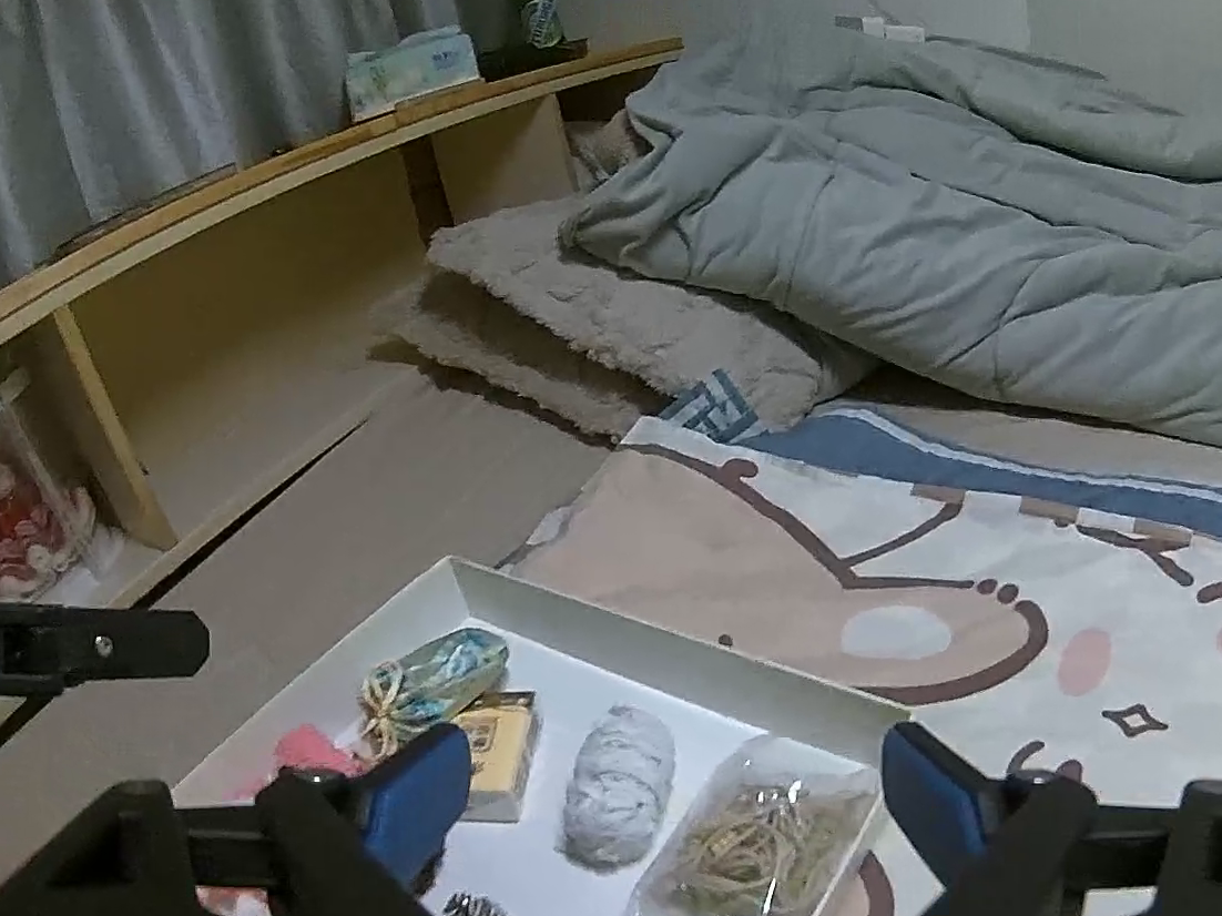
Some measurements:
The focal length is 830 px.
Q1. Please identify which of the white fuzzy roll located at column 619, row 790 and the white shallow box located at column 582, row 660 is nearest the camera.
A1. white fuzzy roll

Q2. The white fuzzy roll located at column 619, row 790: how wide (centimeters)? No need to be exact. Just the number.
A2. 5

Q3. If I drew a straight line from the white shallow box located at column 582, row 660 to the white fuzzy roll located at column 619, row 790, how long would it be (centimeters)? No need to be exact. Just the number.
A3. 14

